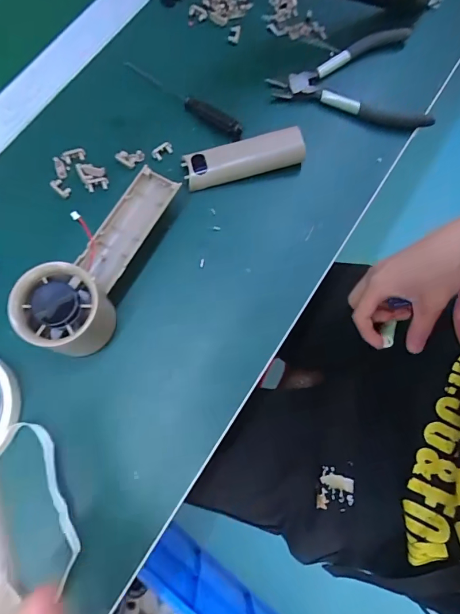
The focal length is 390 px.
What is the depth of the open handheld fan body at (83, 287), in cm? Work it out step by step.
Edges: (146, 165), (62, 353)
True size across the view ≈ 15.5 cm
Apparent size = √((146 − 62)² + (353 − 165)²) = 206 px
Distance = focal length × true size / apparent size = 390 × 15.5 / 206 = 29.3 cm
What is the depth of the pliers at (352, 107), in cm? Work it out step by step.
Edges: (266, 80), (433, 123)
True size across the view ≈ 16.7 cm
Apparent size = √((433 − 266)² + (123 − 80)²) = 172 px
Distance = focal length × true size / apparent size = 390 × 16.7 / 172 = 37.9 cm
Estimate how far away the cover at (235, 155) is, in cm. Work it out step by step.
Edges: (185, 176), (305, 144)
True size across the view ≈ 10.9 cm
Apparent size = √((305 − 185)² + (176 − 144)²) = 124 px
Distance = focal length × true size / apparent size = 390 × 10.9 / 124 = 34.3 cm
